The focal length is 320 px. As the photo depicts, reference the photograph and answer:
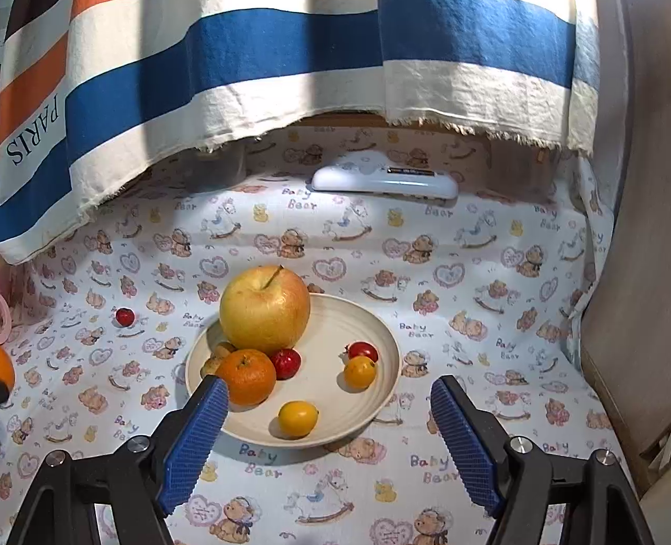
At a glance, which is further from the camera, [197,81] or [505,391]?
[505,391]

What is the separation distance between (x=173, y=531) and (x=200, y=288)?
28.3cm

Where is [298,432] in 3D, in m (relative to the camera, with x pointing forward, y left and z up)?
(0.213, 0.027, -0.117)

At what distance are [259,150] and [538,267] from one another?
0.37 metres

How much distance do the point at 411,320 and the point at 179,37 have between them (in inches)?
15.09

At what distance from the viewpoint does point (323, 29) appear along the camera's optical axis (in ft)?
0.82

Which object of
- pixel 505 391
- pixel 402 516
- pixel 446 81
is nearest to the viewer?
pixel 402 516

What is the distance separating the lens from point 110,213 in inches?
13.01

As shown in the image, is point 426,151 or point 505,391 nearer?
point 505,391

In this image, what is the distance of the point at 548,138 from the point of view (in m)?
0.20

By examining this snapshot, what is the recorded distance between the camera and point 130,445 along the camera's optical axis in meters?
0.06

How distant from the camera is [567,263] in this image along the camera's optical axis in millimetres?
303

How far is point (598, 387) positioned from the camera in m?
0.26

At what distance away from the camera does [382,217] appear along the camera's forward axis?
30.1 cm

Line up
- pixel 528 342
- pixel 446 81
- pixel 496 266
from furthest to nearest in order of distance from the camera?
pixel 528 342 > pixel 496 266 > pixel 446 81

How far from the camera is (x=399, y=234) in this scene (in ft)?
1.01

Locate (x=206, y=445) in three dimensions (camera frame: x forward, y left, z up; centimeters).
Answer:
(8.2, 4.0, -5.3)

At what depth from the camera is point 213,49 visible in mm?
188

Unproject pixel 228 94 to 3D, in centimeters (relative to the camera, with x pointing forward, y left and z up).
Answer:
(20.9, 8.1, 13.8)

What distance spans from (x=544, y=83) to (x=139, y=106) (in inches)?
13.48

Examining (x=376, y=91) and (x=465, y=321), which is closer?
(x=376, y=91)

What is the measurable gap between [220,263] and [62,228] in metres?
0.22

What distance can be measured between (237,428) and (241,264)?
0.597ft
